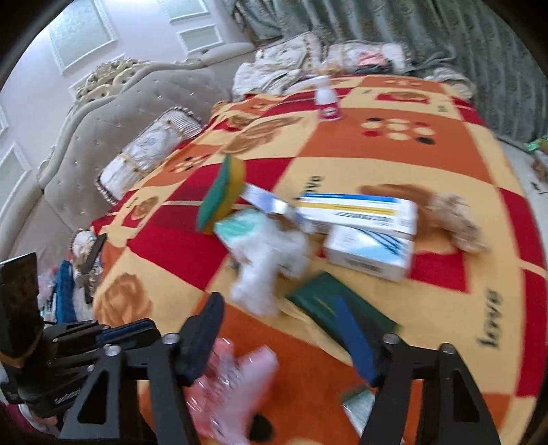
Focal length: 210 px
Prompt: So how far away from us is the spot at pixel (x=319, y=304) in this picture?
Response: Looks like 15 cm.

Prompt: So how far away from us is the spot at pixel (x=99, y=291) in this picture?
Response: Looks like 31 cm.

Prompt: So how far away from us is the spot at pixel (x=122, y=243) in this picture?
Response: Looks like 47 cm.

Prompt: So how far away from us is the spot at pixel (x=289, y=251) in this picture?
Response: Looks like 17 cm.

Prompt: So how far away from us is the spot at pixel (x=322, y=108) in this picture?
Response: Looks like 39 cm.

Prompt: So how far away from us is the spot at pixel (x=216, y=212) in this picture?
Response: Looks like 25 cm.

